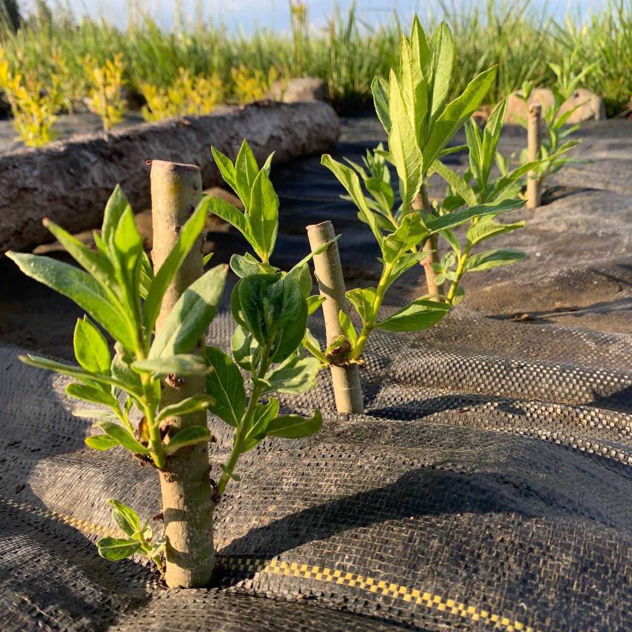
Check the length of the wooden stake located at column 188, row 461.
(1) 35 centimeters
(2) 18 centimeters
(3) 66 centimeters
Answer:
(2) 18 centimeters
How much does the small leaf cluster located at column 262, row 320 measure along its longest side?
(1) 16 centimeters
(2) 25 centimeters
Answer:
(1) 16 centimeters
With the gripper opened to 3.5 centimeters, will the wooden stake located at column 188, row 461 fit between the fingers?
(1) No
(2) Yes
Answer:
(2) Yes
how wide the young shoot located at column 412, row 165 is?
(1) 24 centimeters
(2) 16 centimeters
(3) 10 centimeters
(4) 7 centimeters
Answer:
(3) 10 centimeters
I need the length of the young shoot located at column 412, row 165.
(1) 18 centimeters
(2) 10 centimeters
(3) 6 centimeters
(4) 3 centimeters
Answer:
(1) 18 centimeters
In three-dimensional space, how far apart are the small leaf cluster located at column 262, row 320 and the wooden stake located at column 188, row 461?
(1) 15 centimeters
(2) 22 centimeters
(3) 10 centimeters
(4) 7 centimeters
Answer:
(4) 7 centimeters
